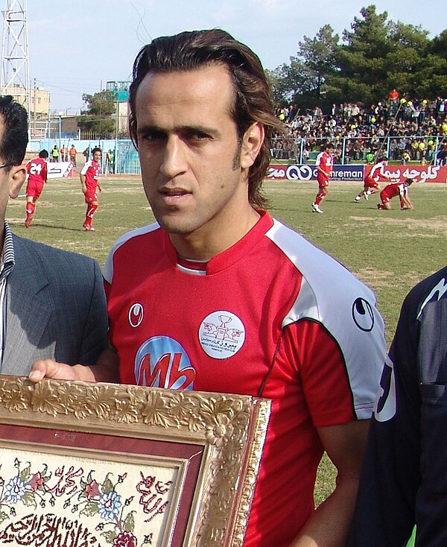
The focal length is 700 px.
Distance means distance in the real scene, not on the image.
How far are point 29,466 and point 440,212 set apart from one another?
22922 millimetres

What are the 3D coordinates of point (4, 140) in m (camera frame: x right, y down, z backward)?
(-0.81, -0.49, -2.59)

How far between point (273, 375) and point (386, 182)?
37933 millimetres

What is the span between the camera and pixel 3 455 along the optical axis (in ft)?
6.07

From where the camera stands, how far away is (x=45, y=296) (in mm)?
2576

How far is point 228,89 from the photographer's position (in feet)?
6.57

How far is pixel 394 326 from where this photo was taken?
26.9 feet

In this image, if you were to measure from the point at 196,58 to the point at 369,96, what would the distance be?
235 ft

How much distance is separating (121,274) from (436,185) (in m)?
39.5

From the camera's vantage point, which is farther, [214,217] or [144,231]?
[144,231]

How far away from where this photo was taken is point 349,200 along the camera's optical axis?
97.1 ft

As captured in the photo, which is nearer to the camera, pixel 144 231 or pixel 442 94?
pixel 144 231

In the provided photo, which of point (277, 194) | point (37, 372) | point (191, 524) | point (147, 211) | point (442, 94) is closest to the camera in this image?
point (191, 524)

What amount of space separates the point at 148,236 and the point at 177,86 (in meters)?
0.63

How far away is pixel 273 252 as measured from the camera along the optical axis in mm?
2057

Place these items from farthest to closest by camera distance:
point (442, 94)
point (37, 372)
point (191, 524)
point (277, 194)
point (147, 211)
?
point (442, 94) > point (277, 194) > point (147, 211) > point (37, 372) > point (191, 524)

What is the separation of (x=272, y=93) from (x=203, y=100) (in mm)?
441

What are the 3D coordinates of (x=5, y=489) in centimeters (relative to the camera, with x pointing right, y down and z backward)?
(-56, 55, -180)

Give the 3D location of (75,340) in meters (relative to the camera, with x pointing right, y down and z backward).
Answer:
(-0.54, 0.24, -2.57)

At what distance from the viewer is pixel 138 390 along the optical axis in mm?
1780

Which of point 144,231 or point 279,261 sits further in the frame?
point 144,231

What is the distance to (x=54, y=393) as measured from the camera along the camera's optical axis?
6.15 feet

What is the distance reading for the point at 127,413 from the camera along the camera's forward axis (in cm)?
178
